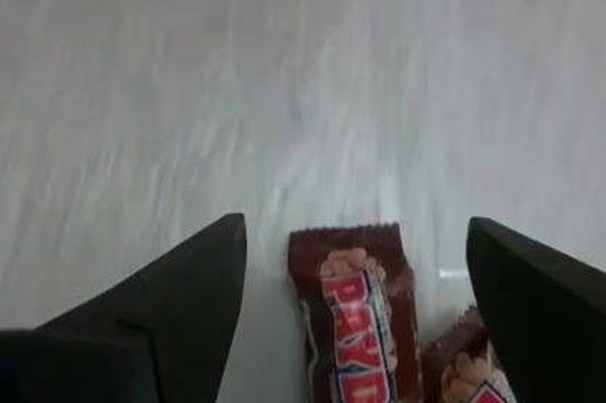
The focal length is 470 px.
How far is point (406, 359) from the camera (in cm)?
13.5
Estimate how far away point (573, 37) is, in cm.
20.2
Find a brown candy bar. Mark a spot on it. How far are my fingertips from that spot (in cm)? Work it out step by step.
Where the fingertips would meet: pixel (361, 234), depth ≈ 10.9 cm
Brown candy bar: pixel (348, 263), depth ≈ 14.8 cm
Ahead = object depth − fingertip depth = 14.8 − 10.9 = 3.9 cm
Right of the fingertips ≈ 0.0 cm
Down from the fingertips ≈ 1.6 cm
Total distance = √(ahead² + right² + down²) = √(3.9² + 0.0² + 1.6²) = 4.2 cm
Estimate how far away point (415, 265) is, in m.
0.166
